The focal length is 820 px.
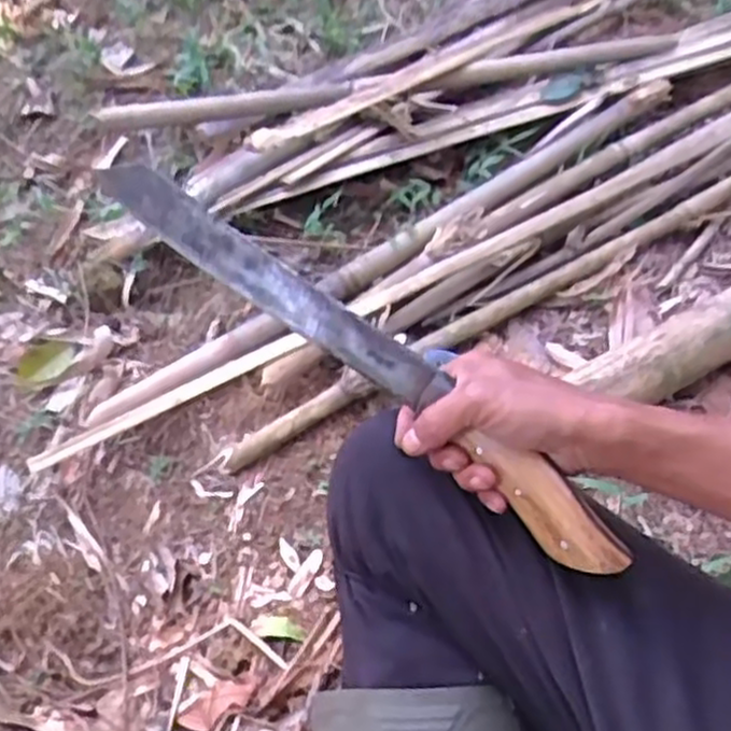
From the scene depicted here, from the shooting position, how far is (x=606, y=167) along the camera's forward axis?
39.31 inches

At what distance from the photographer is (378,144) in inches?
42.62

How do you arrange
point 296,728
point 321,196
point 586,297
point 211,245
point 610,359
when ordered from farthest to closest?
point 321,196 > point 586,297 > point 610,359 > point 296,728 > point 211,245

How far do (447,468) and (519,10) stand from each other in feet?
3.244

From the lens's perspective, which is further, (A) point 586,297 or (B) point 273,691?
(A) point 586,297

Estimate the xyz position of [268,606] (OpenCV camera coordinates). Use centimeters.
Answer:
(-8.7, 21.6, 73.7)

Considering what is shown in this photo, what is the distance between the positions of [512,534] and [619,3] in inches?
40.16

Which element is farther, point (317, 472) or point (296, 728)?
point (317, 472)

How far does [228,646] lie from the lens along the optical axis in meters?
0.712

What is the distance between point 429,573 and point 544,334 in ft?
1.453

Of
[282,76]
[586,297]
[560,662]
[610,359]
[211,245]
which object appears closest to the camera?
[560,662]

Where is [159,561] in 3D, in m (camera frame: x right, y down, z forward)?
(-0.194, 0.185, 0.776)

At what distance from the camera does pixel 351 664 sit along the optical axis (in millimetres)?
541

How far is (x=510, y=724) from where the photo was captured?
1.658ft

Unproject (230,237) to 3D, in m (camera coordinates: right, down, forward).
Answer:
(-0.092, -0.088, 0.562)

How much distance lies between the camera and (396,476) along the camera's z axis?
19.89 inches

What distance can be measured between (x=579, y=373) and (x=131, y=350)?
0.529 meters

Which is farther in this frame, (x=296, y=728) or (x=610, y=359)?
(x=610, y=359)

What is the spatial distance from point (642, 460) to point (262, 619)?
402 millimetres

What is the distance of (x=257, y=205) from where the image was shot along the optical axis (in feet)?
3.478

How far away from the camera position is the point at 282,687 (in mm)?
674

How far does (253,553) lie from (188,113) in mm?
619

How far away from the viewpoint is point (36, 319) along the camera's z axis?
3.320 ft
